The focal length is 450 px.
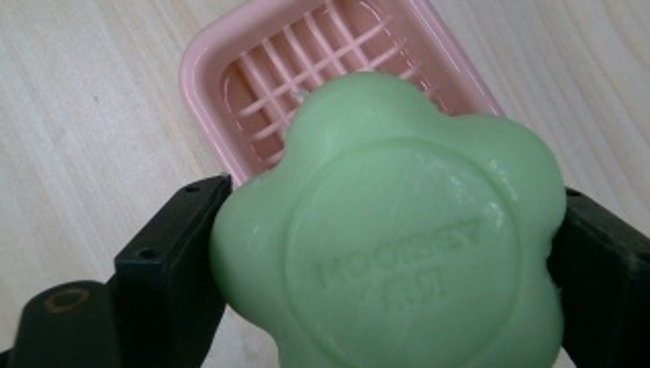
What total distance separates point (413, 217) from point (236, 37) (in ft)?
0.337

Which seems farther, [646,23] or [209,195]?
[646,23]

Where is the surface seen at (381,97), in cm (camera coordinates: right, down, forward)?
(0.9, -1.4, 7.0)

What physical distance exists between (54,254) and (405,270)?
16.0 centimetres

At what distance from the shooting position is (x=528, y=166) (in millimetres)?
72

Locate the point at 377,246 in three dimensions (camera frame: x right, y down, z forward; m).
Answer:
(0.008, 0.009, 0.067)

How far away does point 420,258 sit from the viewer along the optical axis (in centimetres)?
6.7

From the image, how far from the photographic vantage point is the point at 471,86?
143 millimetres

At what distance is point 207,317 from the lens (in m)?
0.081

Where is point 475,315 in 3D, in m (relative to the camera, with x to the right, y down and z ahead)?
(0.023, 0.020, 0.068)

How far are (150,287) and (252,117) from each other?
9.8 centimetres

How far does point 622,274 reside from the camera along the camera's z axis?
65 mm

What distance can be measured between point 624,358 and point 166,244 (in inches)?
2.85

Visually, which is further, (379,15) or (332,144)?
(379,15)

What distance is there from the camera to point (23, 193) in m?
0.175

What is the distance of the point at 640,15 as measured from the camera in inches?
6.78

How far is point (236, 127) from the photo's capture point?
14.6 centimetres

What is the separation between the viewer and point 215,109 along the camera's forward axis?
0.470ft

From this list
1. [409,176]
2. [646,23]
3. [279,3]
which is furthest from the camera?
[646,23]

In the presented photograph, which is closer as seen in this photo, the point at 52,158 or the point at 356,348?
the point at 356,348

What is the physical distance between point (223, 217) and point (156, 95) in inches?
4.65

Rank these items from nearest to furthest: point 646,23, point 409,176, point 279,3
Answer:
point 409,176 < point 279,3 < point 646,23

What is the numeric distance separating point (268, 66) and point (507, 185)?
110 millimetres
